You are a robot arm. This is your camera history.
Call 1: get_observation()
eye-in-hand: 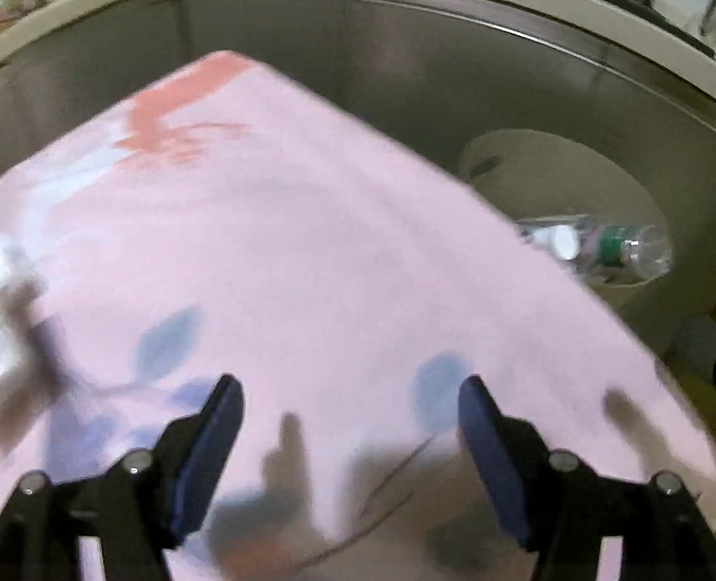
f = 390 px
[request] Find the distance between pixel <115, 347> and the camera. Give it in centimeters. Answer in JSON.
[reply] {"answer_cm": 16.7}
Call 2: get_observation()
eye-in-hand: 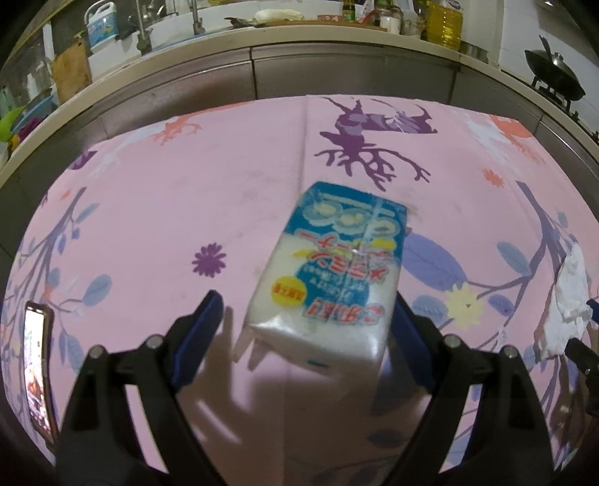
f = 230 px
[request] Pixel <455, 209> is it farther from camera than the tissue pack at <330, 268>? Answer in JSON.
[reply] {"answer": true}
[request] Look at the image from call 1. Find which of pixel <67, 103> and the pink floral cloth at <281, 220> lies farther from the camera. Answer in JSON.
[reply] {"answer": "pixel <67, 103>"}
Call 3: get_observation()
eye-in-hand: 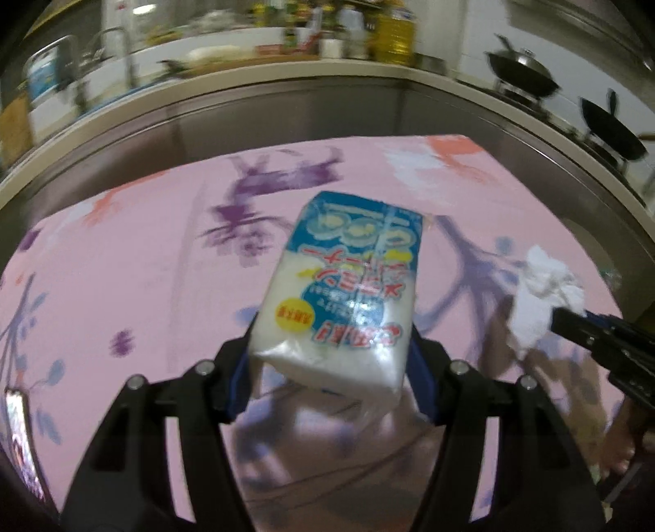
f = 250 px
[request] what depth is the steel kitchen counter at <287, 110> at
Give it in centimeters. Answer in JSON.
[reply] {"answer_cm": 55.6}
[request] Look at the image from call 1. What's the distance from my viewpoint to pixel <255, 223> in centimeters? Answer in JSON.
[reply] {"answer_cm": 21.6}
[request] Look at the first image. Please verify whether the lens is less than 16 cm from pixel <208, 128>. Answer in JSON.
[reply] {"answer": false}
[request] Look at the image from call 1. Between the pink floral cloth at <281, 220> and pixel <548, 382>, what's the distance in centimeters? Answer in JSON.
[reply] {"answer_cm": 16.6}
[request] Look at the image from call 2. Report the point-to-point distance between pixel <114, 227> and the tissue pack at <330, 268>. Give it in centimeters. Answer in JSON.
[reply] {"answer_cm": 21.0}
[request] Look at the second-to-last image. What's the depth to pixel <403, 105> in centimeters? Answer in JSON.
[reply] {"answer_cm": 30.4}
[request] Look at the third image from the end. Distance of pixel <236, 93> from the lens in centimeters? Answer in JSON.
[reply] {"answer_cm": 30.3}
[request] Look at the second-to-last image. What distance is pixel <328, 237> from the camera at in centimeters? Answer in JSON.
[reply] {"answer_cm": 9.9}
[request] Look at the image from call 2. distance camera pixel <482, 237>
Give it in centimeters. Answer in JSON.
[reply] {"answer_cm": 14.3}
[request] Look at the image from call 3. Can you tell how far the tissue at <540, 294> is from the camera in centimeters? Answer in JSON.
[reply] {"answer_cm": 20.5}
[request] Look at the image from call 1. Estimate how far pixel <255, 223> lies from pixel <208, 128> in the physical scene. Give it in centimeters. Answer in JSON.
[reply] {"answer_cm": 12.2}
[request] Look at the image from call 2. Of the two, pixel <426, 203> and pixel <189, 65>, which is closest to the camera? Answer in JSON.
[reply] {"answer": "pixel <426, 203>"}
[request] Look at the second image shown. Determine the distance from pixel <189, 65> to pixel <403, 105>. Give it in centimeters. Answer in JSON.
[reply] {"answer_cm": 42.4}
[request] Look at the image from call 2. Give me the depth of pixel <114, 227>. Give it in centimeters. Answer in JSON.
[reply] {"answer_cm": 16.9}
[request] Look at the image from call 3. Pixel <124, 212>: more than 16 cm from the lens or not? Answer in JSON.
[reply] {"answer": true}
